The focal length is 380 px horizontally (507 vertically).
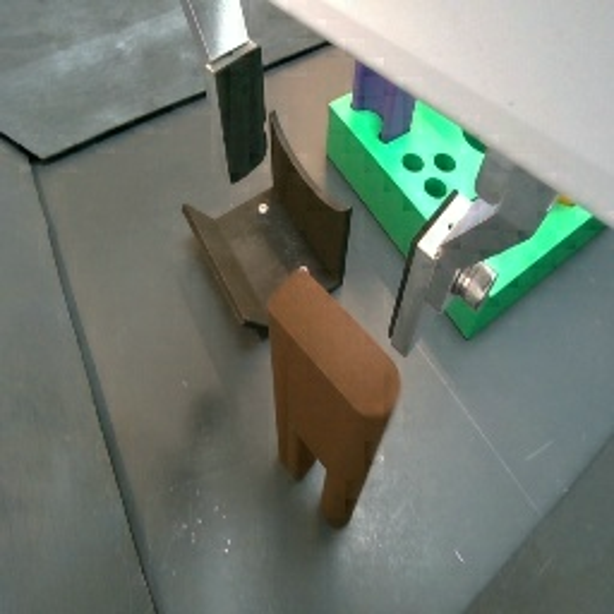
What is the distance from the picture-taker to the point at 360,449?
0.16 meters

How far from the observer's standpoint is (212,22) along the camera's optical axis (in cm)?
12.9

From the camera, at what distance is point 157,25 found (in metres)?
0.47

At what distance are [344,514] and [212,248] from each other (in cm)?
20.2

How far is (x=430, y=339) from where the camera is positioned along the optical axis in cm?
33.5

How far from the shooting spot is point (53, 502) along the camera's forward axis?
23.3 centimetres

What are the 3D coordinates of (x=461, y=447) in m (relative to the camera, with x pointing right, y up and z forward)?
(0.127, -0.083, 0.292)

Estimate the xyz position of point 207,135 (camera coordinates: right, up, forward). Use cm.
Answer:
(-11.4, 15.9, 46.0)

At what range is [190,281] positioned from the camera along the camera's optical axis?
1.184ft

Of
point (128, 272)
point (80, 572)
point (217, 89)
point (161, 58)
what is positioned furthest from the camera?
point (161, 58)

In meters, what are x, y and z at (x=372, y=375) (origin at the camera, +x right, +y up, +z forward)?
(0.029, -0.021, 0.149)

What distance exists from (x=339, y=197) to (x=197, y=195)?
0.16 meters

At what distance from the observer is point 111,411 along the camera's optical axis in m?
0.30

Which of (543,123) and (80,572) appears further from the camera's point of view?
(80,572)

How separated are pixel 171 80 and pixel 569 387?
0.50 m

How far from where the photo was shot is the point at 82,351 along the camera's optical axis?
32.7cm

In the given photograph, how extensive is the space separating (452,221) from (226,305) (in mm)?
268

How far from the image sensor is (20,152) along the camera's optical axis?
1.381 feet

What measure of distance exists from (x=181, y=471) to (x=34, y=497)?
0.300 ft

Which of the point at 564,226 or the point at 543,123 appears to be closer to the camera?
the point at 543,123

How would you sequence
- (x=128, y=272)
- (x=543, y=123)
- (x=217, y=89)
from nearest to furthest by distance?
(x=543, y=123)
(x=217, y=89)
(x=128, y=272)

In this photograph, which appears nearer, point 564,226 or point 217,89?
point 217,89

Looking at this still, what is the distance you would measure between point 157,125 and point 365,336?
1.362 ft
